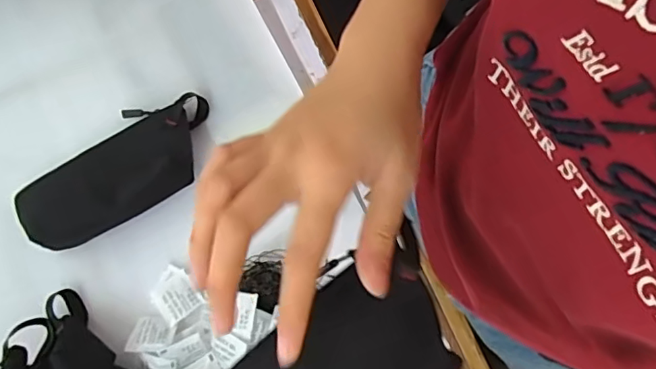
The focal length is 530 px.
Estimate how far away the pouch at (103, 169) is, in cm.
53.9
